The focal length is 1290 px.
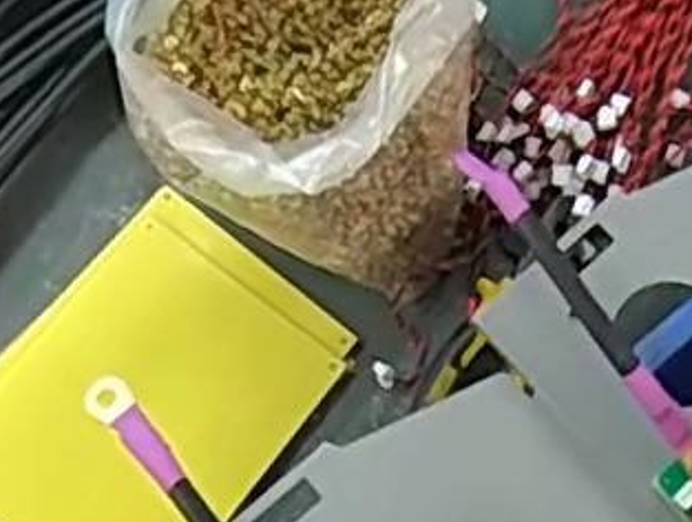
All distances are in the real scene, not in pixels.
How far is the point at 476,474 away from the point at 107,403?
0.154 m

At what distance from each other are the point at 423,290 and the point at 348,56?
0.124 m

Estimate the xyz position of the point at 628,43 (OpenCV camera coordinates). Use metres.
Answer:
(0.144, -0.111, 0.642)

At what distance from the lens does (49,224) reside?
65.5 centimetres

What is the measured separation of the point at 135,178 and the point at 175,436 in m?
0.133

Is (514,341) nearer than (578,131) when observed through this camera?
Yes

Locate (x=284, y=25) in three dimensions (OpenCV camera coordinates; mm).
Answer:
(-28, -108, 587)

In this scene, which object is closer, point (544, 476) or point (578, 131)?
point (544, 476)

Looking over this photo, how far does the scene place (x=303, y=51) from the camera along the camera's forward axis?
0.586 metres

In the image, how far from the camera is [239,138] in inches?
20.70

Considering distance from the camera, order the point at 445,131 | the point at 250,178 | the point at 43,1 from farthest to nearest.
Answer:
the point at 43,1 → the point at 445,131 → the point at 250,178

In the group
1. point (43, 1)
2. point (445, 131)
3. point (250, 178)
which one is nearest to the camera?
point (250, 178)

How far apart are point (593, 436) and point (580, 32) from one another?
225mm

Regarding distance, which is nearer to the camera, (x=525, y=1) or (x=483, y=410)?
(x=483, y=410)

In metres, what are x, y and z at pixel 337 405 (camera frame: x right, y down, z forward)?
(-0.004, 0.069, 0.626)

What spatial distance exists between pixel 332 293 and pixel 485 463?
5.23 inches

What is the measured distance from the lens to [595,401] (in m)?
0.538

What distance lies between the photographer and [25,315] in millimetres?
642

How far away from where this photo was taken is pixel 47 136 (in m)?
0.638

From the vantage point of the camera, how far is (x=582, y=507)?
0.530 m

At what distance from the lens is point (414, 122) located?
0.557 meters

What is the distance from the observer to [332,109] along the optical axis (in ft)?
1.873

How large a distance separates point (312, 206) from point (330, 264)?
5.0 centimetres
